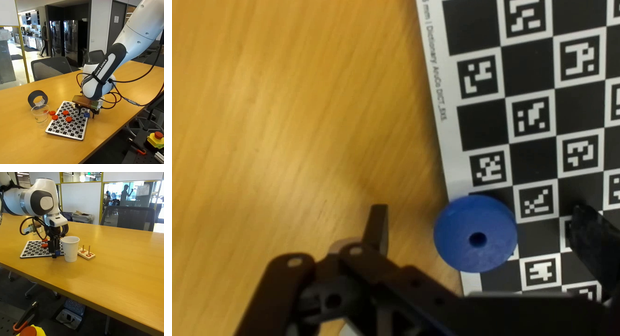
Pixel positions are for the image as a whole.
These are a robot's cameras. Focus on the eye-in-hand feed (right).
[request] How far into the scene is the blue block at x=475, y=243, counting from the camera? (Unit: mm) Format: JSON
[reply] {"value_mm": 155}
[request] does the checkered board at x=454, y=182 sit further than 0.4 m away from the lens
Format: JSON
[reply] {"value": false}
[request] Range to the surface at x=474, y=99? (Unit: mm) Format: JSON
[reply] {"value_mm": 139}
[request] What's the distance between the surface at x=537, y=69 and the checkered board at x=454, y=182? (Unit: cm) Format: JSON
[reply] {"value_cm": 5.8}
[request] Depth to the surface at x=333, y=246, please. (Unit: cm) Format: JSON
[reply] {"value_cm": 16.7}
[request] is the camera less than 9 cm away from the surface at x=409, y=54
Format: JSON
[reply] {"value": false}
